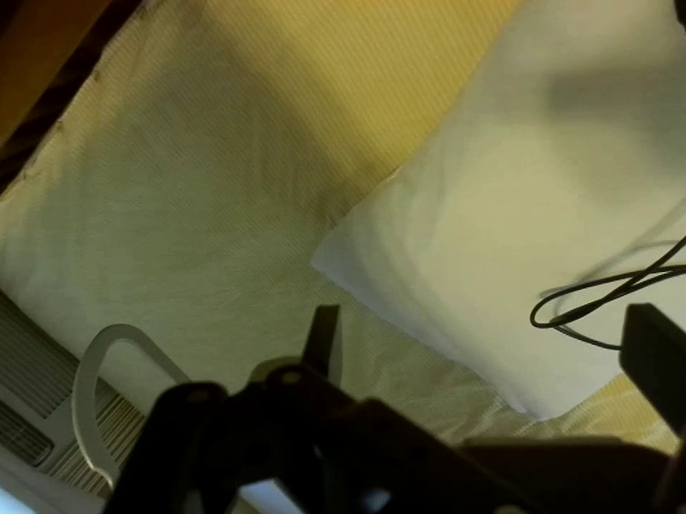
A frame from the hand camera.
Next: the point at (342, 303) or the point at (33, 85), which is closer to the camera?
The point at (33, 85)
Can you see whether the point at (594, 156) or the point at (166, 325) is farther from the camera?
The point at (166, 325)
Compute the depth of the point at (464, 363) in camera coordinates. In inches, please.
About 27.0 in
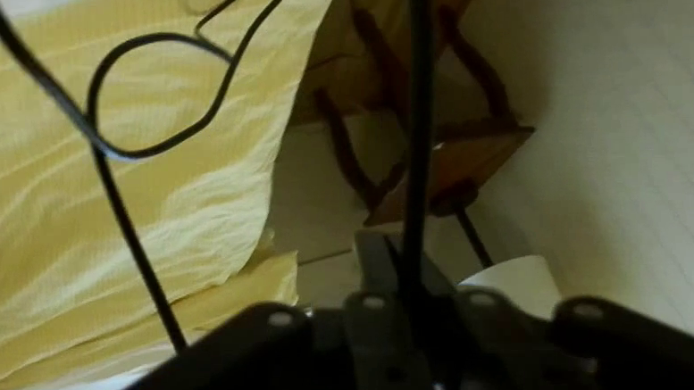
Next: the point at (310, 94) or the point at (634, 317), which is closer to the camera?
The point at (634, 317)
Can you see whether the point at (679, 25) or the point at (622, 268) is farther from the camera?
The point at (622, 268)
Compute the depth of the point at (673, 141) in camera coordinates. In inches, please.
About 58.7 in
